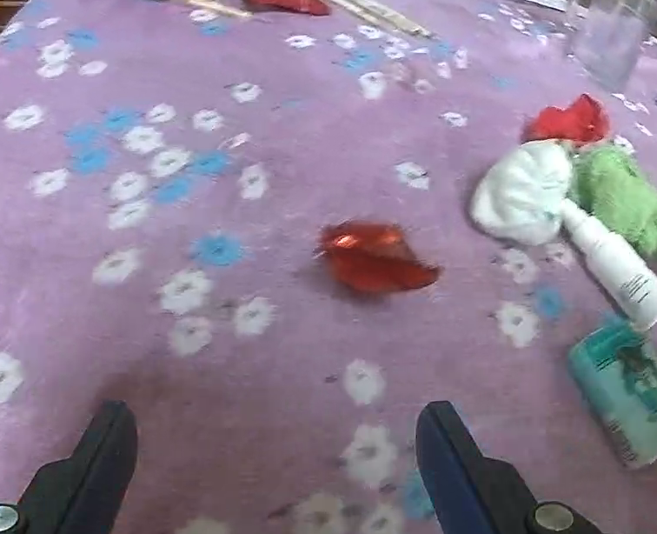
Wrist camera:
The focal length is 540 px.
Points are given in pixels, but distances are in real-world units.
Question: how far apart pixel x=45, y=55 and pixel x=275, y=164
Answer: 20.3 centimeters

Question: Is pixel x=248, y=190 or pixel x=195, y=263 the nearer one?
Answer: pixel x=195, y=263

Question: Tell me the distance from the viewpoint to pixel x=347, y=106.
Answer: 36.5 centimeters

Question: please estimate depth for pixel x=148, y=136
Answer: 30.2 centimeters

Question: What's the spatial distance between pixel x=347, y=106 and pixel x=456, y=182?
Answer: 9.4 centimeters

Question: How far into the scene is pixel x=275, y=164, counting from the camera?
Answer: 30.8 centimeters

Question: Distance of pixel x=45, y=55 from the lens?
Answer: 33.3 centimeters

